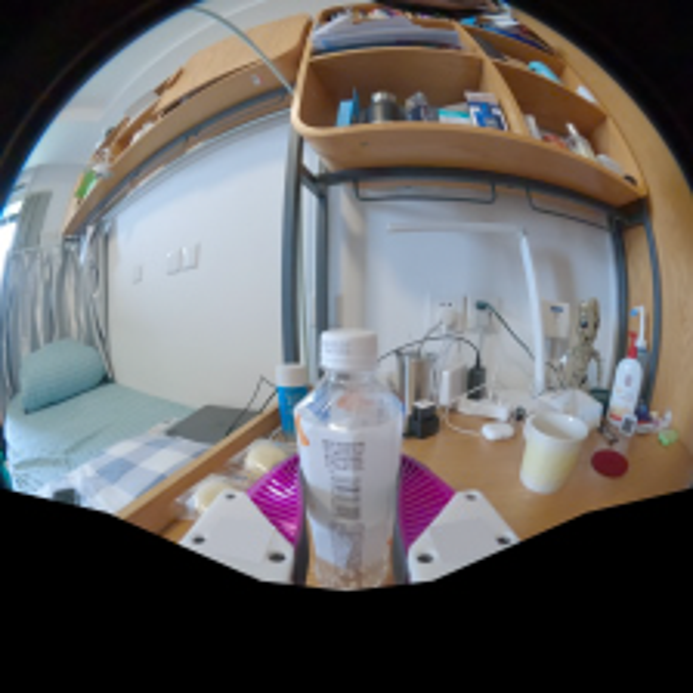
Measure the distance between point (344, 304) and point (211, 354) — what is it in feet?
1.524

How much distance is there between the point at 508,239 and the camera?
524 mm

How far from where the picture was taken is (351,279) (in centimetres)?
63.6

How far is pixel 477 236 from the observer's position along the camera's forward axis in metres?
0.544

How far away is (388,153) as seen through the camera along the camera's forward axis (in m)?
0.397

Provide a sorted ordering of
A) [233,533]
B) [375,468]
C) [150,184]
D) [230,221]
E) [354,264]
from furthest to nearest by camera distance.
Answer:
[150,184] → [230,221] → [354,264] → [375,468] → [233,533]

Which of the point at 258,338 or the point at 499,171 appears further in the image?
the point at 258,338

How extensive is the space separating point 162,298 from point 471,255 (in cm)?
101.9

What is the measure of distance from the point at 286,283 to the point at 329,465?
1.307 feet

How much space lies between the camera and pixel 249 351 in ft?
2.440

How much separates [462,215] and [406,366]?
15.31 inches

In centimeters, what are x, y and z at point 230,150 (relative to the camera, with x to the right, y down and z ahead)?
(-40.8, -67.5, 68.0)

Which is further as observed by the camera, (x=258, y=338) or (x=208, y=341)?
(x=208, y=341)

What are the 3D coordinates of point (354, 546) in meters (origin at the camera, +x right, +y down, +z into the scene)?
(0.003, 0.100, 0.106)

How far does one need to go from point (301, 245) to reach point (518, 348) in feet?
1.738

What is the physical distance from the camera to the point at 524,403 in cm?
46.8

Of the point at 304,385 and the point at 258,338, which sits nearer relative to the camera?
the point at 304,385

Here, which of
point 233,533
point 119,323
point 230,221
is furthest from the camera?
point 119,323

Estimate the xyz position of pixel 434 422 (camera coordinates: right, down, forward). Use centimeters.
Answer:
(14.5, 12.9, 42.4)

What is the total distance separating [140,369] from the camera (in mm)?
919

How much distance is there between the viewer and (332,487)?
0.327 feet

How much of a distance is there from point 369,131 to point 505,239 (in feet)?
1.326

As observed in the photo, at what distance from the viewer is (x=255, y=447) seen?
312mm
